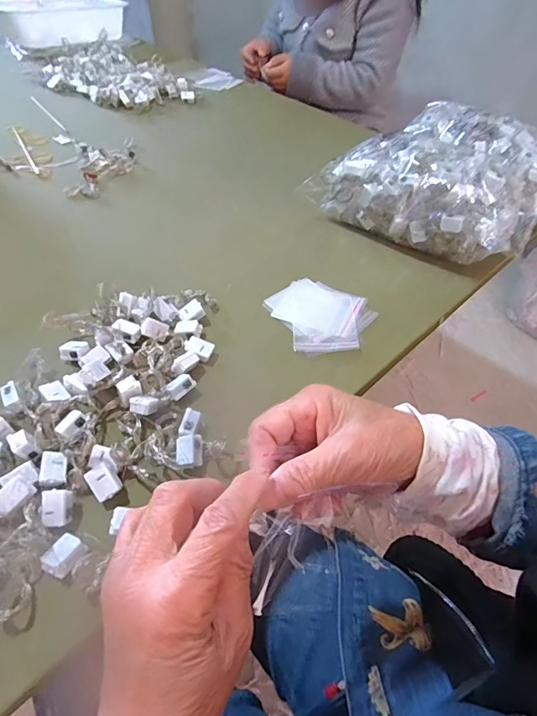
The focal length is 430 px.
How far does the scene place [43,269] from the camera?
538mm

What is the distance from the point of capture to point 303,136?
775 millimetres

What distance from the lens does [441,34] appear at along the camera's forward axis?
109.6 cm

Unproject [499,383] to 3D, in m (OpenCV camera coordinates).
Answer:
(0.564, 0.063, 1.025)

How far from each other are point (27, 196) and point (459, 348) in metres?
0.973

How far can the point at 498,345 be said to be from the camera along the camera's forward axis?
1.088m

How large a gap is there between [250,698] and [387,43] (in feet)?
3.767

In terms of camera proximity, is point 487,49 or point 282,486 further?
point 487,49

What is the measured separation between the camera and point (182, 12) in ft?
5.117

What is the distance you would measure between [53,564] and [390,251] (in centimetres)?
49.5

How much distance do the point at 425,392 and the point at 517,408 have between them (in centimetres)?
22.1

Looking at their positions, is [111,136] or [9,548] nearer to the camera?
[9,548]

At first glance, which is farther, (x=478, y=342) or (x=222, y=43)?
(x=222, y=43)

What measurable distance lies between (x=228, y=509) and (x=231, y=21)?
178.8 cm

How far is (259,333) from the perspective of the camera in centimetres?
46.4

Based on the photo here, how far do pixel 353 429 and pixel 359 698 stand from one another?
21.6 centimetres

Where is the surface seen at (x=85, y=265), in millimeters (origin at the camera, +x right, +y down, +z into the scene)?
(-224, -113, 548)

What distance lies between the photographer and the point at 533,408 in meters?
0.983

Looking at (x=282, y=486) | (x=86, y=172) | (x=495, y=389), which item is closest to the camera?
(x=282, y=486)

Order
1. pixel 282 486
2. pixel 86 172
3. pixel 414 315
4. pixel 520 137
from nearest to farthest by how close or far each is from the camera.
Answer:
pixel 282 486 < pixel 414 315 < pixel 520 137 < pixel 86 172

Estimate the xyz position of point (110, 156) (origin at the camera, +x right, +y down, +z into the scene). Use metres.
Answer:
(-0.235, -0.300, 0.671)

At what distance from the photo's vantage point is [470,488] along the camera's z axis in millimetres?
236

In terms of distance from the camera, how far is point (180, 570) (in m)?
0.167
